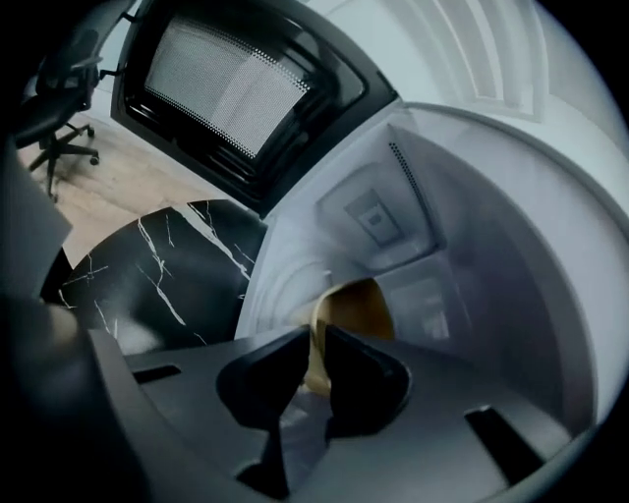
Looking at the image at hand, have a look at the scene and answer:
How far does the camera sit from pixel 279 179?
185 millimetres

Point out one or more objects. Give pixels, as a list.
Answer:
- container (362,305)

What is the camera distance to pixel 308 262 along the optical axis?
0.655 ft

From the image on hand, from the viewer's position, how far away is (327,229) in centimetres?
24.1

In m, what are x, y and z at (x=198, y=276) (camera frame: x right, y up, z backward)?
(-0.133, -0.030, -0.141)

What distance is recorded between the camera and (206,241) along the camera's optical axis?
163 millimetres

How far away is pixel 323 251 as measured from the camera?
0.234m

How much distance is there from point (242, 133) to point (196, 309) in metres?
0.214

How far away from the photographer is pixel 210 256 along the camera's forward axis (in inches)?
6.28

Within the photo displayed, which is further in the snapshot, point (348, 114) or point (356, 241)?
point (356, 241)

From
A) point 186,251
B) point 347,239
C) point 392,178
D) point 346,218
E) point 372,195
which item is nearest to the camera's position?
point 186,251

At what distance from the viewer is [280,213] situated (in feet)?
0.679

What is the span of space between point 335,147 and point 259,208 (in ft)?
0.459

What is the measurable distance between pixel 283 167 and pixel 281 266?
125 millimetres

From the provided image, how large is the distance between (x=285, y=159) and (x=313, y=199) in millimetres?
63

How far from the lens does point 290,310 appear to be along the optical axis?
0.151 meters

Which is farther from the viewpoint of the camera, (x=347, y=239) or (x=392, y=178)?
(x=347, y=239)

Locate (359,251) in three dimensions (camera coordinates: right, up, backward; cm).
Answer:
(8.7, -0.2, -28.9)
